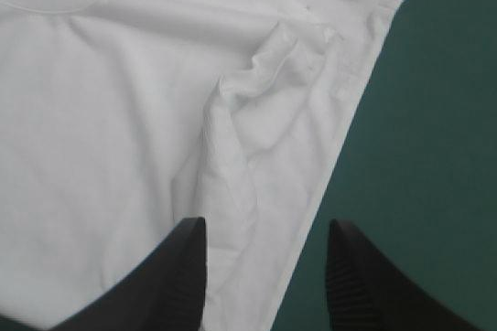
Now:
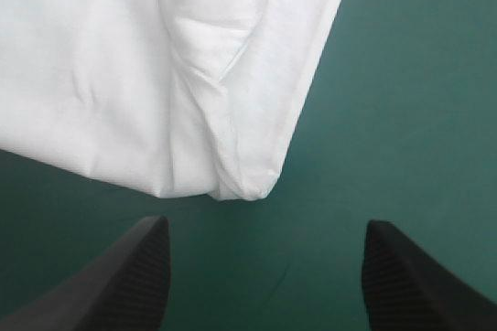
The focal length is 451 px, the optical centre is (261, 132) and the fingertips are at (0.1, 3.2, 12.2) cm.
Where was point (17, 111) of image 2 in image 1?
[54, 298]
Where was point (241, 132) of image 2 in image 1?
[231, 322]
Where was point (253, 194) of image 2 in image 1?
out of view
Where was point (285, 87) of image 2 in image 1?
[268, 284]
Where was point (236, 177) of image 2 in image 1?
out of view
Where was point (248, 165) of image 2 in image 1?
out of view
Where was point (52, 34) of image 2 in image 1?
[89, 239]
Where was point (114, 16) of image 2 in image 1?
[138, 227]
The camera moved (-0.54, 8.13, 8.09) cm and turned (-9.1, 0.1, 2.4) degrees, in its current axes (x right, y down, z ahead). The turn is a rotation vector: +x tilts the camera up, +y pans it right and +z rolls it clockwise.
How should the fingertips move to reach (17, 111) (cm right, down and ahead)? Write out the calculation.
Match in image 1: (54, 298)
Lens distortion: small
Without the rotation = (54, 298) rotated by (9.1, -0.1, -2.4) degrees = (68, 229)
Shift in y = 229 - 111 = 118 px
Pixels from centre = 229 - 132 = 97 px
Depth = (focal length * move down - pixels from centre * move ahead) / shift = (451 * 8.13 - 97 * 8.09) / 118 = (3666.63 - 784.73) / 118 = 2881.9 / 118 = 24.4 cm
Right of the camera ~ -13.0 cm
Down from the camera ~ -1.1 cm
Offset = (right, down, depth) - fingertips = (-13.0, -1.1, 24.4) - (0.1, 3.2, 12.2) = (-13.1, -4.3, 12.2) cm
Is that point where the fingertips would close? no
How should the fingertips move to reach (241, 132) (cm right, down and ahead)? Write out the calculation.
Match in image 1: (231, 322)
Lens distortion: small
Without the rotation = (231, 322) rotated by (9.1, -0.1, -2.4) degrees = (238, 243)
Shift in y = 243 - 132 = 111 px
Pixels from centre = 243 - 132 = 111 px
Depth = (focal length * move down - pixels from centre * move ahead) / shift = (451 * 8.13 - 111 * 8.09) / 111 = (3666.63 - 897.99) / 111 = 2768.64 / 111 = 24.9 cm
Right of the camera = (x - centre x) * depth / focal length = (241 - 261) * 24.9 / 451 = -1.1 cm
Down from the camera = (y - centre y) * depth / focal length = (132 - 132) * 24.9 / 451 = 0.0 cm
Offset = (right, down, depth) - fingertips = (-1.1, 0.0, 24.9) - (0.1, 3.2, 12.2) = (-1.2, -3.2, 12.7) cm
Is that point where the fingertips would close? no
